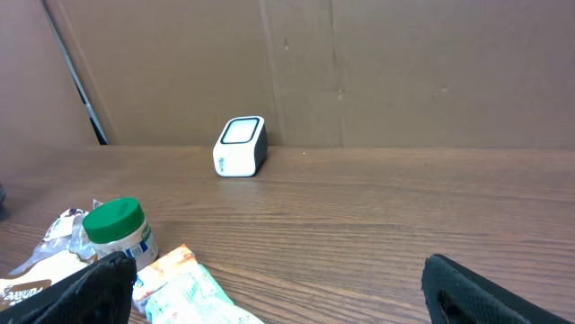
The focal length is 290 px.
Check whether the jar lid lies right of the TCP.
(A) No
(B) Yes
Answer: (A) No
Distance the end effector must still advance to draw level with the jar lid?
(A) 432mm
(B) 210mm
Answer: (B) 210mm
